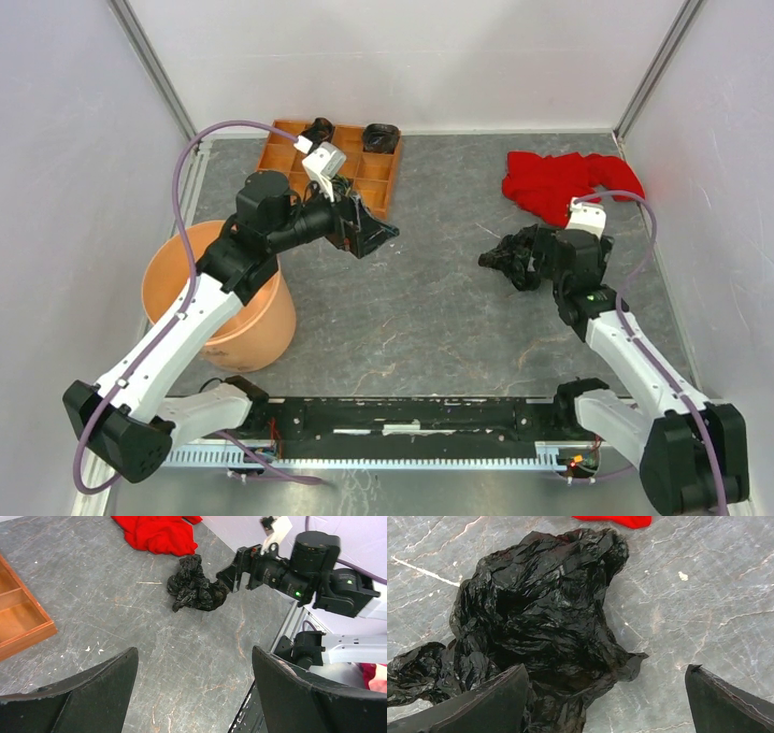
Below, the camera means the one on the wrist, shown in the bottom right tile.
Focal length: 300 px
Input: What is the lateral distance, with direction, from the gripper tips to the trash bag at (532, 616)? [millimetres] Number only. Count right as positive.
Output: -51
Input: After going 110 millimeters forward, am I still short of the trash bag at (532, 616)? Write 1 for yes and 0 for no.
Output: 0
